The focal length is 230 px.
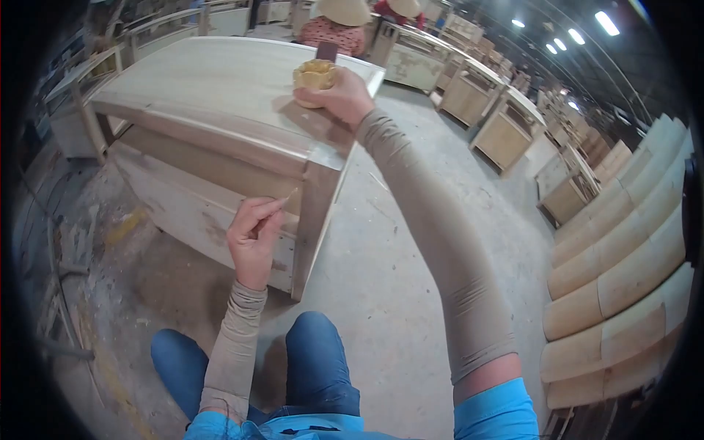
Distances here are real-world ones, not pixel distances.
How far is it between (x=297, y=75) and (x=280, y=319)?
787 millimetres

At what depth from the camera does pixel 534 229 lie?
160.5 cm

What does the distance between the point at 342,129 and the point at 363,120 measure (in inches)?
2.28

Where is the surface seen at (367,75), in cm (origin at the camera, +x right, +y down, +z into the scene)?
(2.4, -31.2, 45.2)

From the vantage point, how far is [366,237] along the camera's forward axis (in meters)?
1.086

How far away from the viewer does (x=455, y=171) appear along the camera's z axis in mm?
1591

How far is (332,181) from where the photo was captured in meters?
0.259

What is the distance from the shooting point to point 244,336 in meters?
0.253

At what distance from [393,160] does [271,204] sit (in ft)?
0.478

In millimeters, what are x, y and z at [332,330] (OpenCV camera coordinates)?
(-68, 326, 554)

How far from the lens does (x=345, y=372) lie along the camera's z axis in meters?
0.477

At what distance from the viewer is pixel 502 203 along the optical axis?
1652 mm

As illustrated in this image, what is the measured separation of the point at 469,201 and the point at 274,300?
135.1cm

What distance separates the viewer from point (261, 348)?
2.129ft

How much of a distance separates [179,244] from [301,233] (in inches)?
33.14

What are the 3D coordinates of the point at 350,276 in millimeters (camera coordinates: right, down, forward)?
(-30, 281, 950)

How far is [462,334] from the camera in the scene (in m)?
0.186

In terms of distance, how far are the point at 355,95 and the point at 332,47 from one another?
0.140 meters
